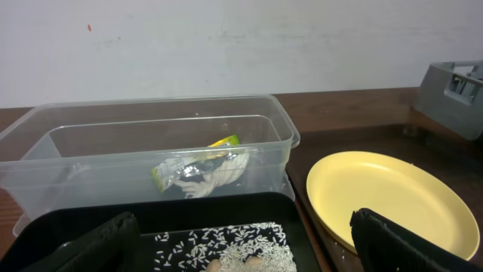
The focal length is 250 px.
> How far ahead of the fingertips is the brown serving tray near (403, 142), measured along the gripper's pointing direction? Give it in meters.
about 0.314 m
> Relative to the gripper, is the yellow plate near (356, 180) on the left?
no
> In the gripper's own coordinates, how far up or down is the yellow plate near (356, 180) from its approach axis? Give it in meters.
down by 0.136 m
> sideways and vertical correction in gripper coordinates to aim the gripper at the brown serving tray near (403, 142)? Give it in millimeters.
right by 284 mm, down by 127 mm
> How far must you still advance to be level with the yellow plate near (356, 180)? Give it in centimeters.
about 21.4 cm
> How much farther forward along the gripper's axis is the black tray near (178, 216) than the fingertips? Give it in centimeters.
about 12.9 cm
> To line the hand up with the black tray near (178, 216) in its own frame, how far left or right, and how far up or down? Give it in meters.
left by 0.070 m, down by 0.122 m
